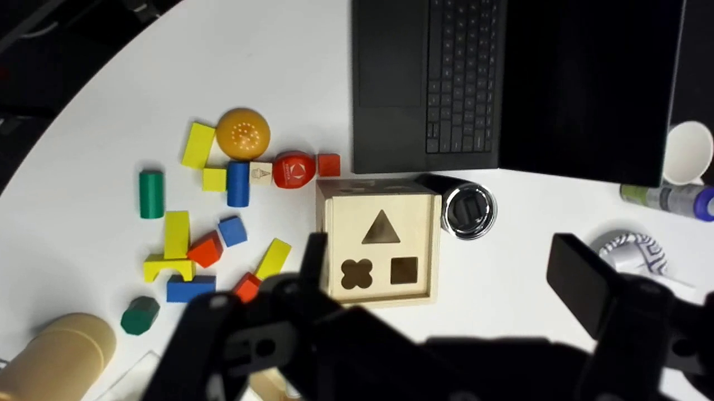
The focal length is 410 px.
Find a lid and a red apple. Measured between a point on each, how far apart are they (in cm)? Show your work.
Lid: pixel (382, 251), depth ≈ 49.0 cm
Red apple: pixel (294, 169), depth ≈ 53.6 cm
Difference across the image ≈ 15.2 cm
Depth difference = 53.6 − 49.0 = 4.6 cm
Distance = √(difference across the image² + depth difference²) = √(15.2² + 4.6²) = 15.9 cm
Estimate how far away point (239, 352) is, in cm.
11.1
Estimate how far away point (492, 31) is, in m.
0.589
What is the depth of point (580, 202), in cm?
68.6
